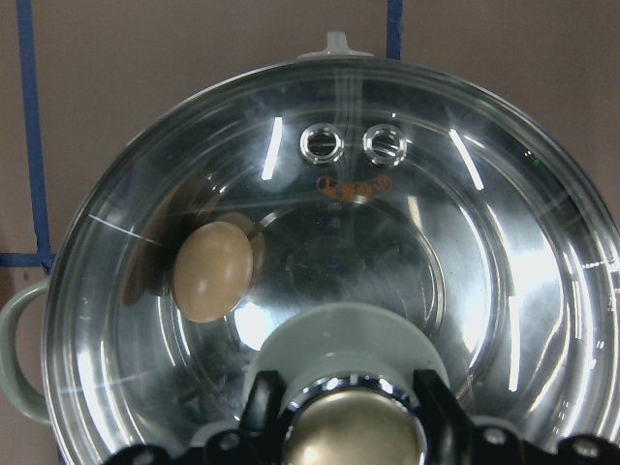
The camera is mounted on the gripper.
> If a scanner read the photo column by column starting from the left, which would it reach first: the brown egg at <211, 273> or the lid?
the brown egg
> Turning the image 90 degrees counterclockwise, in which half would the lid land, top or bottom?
top
